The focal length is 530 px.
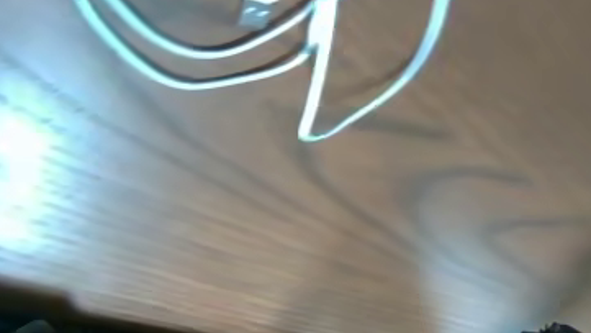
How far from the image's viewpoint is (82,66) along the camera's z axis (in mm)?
221

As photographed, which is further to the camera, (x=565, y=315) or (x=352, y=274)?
(x=565, y=315)

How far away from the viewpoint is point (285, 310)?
0.366 meters

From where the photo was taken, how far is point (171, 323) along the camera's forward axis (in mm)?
334

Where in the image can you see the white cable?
(264, 10)

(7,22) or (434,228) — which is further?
(434,228)

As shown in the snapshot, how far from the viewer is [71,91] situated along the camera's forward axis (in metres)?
0.226

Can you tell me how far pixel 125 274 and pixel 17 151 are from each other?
0.314 feet

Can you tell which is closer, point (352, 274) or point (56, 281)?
point (56, 281)

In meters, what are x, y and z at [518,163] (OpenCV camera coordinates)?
(0.149, -0.002, 0.354)

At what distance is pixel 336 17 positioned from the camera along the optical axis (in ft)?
0.806

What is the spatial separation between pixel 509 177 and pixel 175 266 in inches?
8.92

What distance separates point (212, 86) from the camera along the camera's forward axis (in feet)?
0.806

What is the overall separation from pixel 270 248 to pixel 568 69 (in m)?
0.209

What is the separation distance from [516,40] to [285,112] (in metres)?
0.135

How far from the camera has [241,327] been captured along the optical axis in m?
0.361

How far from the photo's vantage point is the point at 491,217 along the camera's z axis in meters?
0.381

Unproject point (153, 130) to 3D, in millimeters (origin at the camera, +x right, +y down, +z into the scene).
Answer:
(-66, -17, 249)
